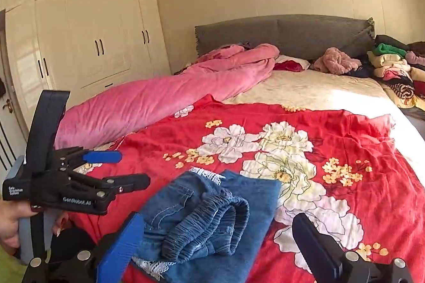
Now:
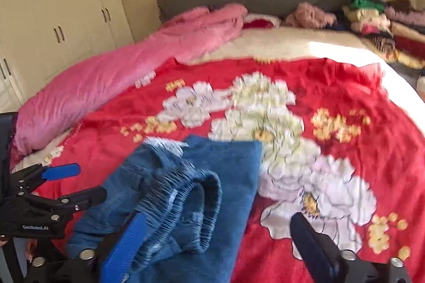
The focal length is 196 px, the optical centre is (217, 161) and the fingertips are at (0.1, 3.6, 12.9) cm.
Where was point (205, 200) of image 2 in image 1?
[236, 220]
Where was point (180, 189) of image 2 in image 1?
[220, 208]
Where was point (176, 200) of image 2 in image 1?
[216, 216]
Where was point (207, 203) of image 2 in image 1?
[237, 221]
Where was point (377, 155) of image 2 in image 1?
[371, 198]
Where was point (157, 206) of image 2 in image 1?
[203, 218]
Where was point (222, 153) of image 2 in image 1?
[250, 187]
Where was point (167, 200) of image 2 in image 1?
[212, 214]
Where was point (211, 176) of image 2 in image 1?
[243, 202]
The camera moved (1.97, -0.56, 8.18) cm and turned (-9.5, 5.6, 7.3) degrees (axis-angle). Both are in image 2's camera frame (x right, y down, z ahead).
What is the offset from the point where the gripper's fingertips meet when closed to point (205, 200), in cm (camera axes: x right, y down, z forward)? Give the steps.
Same point in image 1: (236, 220)
Lens distortion: too large to triangulate
Estimated depth ≈ 19.8 cm
Right of the camera = (x − centre x) × depth ÷ focal length = (205 − 217) × 19.8 ÷ 196 = -1.2 cm
Down from the camera = (y − centre y) × depth ÷ focal length = (200 − 161) × 19.8 ÷ 196 = 3.9 cm
Offset = (right, down, depth) − fingertips = (-1.2, 3.9, 19.8) − (0.1, 3.6, 12.9) = (-1.3, 0.3, 6.9) cm
Between the fingers? no
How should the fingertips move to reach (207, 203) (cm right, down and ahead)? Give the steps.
Same point in image 1: (237, 221)
Lens distortion: too large to triangulate
Estimated depth ≈ 19.7 cm
Right of the camera = (x − centre x) × depth ÷ focal length = (207 − 217) × 19.7 ÷ 196 = -1.0 cm
Down from the camera = (y − centre y) × depth ÷ focal length = (203 − 161) × 19.7 ÷ 196 = 4.2 cm
Offset = (right, down, depth) − fingertips = (-1.0, 4.2, 19.7) − (0.1, 3.6, 12.9) = (-1.1, 0.6, 6.8) cm
Between the fingers? no
